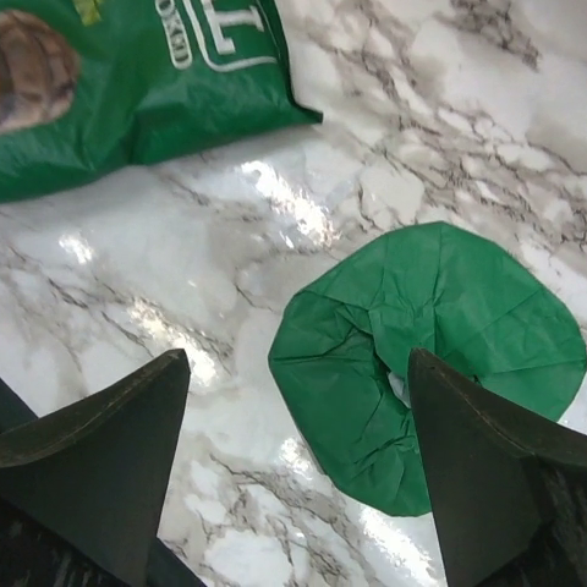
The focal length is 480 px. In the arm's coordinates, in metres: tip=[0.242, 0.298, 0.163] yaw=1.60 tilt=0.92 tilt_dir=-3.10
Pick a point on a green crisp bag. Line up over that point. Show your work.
Green crisp bag: at (49, 94)
Spot straight below the gripper: (302, 351)
Offset right in the picture ~ -0.138 m
Offset up in the picture ~ 0.135 m
Picture right, in the arm's axes = (cos(yaw), sin(yaw)) = (cos(1.60), sin(1.60)) = (-0.029, 1.000)
Picture up, in the arm's axes = (-sin(yaw), cos(yaw)) = (-1.000, -0.029)
Move = offset right * picture right + offset up * picture up = -0.138 * (-0.029, 1.000) + 0.135 * (-1.000, -0.029) = (-0.131, -0.142) m
Target = tip + move = (0.242, 0.298) + (-0.131, -0.142) = (0.111, 0.156) m
Distance to move = sqrt((-0.131)**2 + (-0.142)**2) = 0.193 m
Lined up before the move (within 0.02 m)? 0.193 >= 0.02, so no
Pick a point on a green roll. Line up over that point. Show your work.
Green roll: at (435, 287)
Spot straight below the gripper: (302, 351)
Offset right in the picture ~ 0.052 m
Offset up in the picture ~ 0.024 m
Picture right, in the arm's axes = (cos(yaw), sin(yaw)) = (cos(1.60), sin(1.60)) = (-0.029, 1.000)
Picture up, in the arm's axes = (-sin(yaw), cos(yaw)) = (-1.000, -0.029)
Move = offset right * picture right + offset up * picture up = 0.052 * (-0.029, 1.000) + 0.024 * (-1.000, -0.029) = (-0.026, 0.051) m
Target = tip + move = (0.242, 0.298) + (-0.026, 0.051) = (0.216, 0.349) m
Distance to move = sqrt((-0.026)**2 + 0.051**2) = 0.057 m
Lined up before the move (within 0.02 m)? 0.057 >= 0.02, so no
